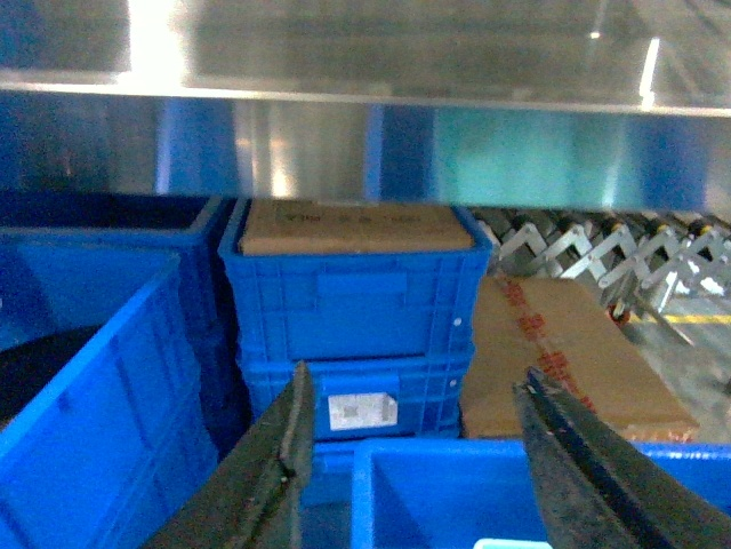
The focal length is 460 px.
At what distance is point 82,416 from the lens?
1.211ft

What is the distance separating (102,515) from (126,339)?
0.153m

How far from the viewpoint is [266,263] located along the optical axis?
52.2cm

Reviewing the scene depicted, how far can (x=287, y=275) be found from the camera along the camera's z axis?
53.3 cm

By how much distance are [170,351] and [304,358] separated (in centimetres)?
16.2

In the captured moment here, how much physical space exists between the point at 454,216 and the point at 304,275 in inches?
9.10

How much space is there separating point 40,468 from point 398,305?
376 millimetres

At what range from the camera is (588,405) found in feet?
2.470

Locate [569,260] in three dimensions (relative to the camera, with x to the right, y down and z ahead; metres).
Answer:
(0.467, -0.062, 1.123)

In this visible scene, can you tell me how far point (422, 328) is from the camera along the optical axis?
0.598 meters

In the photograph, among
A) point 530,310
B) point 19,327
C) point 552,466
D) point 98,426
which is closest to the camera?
point 552,466

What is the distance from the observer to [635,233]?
1.110m

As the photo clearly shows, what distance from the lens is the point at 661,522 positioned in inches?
2.44

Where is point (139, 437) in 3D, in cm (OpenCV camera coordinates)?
(-23.2, 14.9, 45.7)

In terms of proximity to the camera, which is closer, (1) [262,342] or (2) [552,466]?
(2) [552,466]

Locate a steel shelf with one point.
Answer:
(366,103)

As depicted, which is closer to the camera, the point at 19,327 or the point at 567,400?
the point at 567,400

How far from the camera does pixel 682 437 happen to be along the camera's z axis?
75.3 cm
